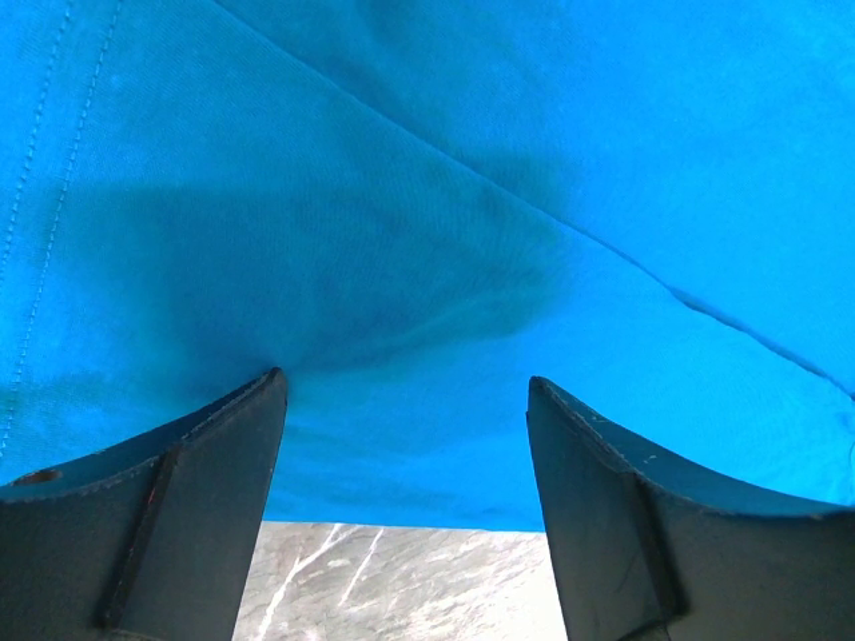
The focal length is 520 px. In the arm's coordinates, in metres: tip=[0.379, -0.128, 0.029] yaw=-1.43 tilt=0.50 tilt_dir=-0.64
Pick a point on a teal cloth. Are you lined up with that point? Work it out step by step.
Teal cloth: at (420, 206)
Where the gripper would land: (387, 354)
Error right in the picture ~ 0.011 m
Error up in the picture ~ 0.046 m
Picture right, in the arm's axes = (cos(yaw), sin(yaw)) = (cos(-1.43), sin(-1.43)) = (0.140, -0.990)
Picture up, in the arm's axes = (-sin(yaw), cos(yaw)) = (0.990, 0.140)
Move = error right * picture right + error up * picture up = 0.011 * (0.140, -0.990) + 0.046 * (0.990, 0.140) = (0.047, -0.004) m
Target = tip + move = (0.379, -0.128) + (0.047, -0.004) = (0.426, -0.132) m
Distance to move = sqrt(0.047**2 + (-0.004)**2) = 0.047 m
Lined up (within 0.02 m)? 0.047 >= 0.02, so no
